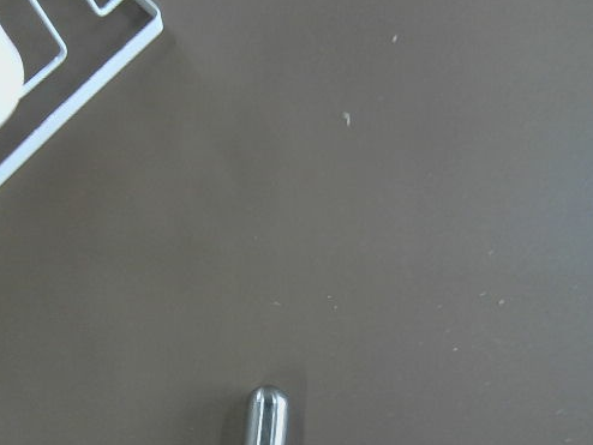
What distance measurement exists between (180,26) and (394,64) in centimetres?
14.0

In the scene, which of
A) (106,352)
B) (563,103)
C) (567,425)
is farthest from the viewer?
(563,103)

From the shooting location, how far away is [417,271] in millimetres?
347

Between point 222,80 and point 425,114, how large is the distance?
5.22 inches

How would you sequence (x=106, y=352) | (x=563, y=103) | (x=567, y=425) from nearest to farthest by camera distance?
(x=106, y=352) → (x=567, y=425) → (x=563, y=103)

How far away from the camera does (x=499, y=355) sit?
34.3cm

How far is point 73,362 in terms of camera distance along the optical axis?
312 mm

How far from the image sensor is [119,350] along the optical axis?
31.7 centimetres

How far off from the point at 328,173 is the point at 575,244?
16.6 centimetres

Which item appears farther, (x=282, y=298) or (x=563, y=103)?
(x=563, y=103)

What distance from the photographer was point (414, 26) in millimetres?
379

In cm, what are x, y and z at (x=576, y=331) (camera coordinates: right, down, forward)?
(17.5, 6.8, 35.2)

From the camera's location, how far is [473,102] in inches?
14.71

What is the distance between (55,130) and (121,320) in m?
0.12

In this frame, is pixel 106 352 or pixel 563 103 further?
pixel 563 103

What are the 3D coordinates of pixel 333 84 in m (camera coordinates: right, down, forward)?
(0.024, -0.089, 0.364)

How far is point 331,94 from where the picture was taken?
36.3 centimetres

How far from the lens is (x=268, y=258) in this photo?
1.107 feet

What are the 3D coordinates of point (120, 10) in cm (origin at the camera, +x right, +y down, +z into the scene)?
(-11.1, -13.4, 35.5)

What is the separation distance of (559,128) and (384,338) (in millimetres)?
184

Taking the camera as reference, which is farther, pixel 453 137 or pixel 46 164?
pixel 453 137

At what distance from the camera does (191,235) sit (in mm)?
335

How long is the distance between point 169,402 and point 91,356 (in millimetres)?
52
